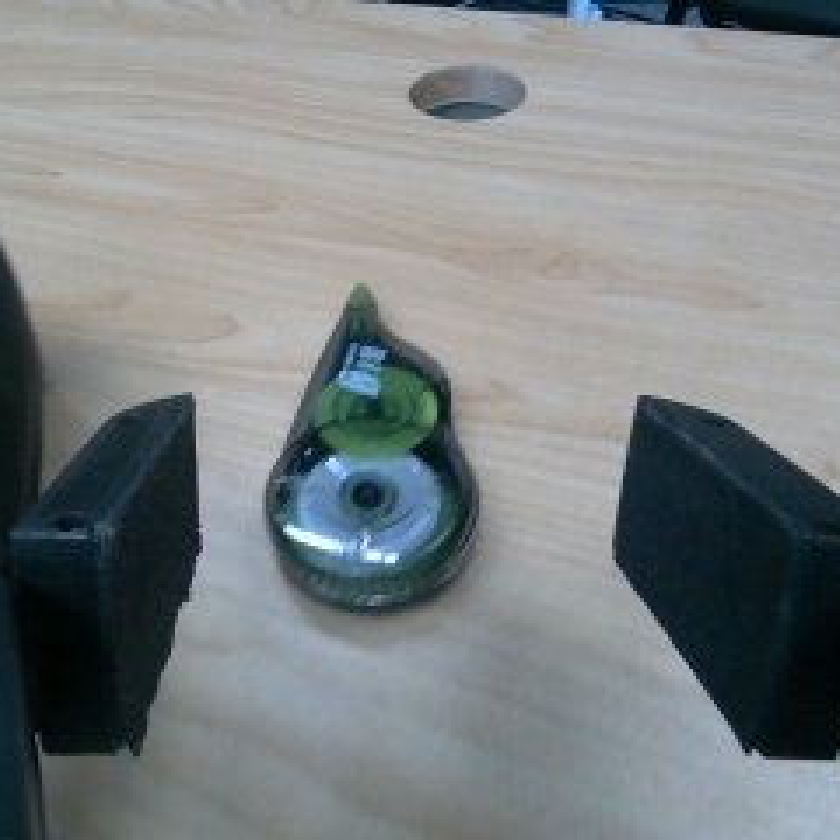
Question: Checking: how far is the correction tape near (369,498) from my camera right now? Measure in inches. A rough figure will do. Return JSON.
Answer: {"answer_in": 7}

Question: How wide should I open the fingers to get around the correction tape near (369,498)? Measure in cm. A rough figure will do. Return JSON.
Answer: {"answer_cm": 5}

